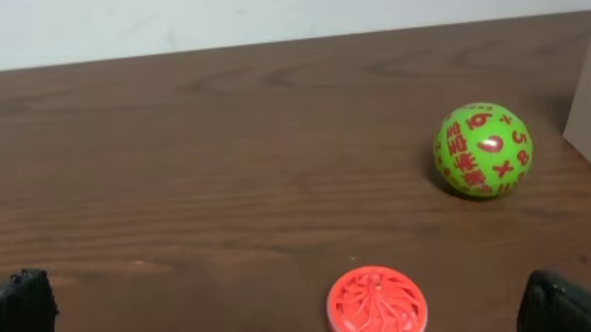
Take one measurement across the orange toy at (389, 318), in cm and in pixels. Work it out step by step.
Physical span ≈ 5.0 cm
Edges: (329, 318), (426, 318)
Apparent span = 426 - 329 = 97 px
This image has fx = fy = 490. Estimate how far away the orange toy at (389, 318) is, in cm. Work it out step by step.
Depth = focal length · physical span / apparent span = 490 · 5.0 / 97 = 25.3 cm
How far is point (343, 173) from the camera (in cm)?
39.0
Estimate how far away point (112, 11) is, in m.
0.563
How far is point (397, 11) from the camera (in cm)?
60.2
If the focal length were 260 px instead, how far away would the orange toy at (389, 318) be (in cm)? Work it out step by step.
Depth = focal length · physical span / apparent span = 260 · 5.0 / 97 = 13.4 cm
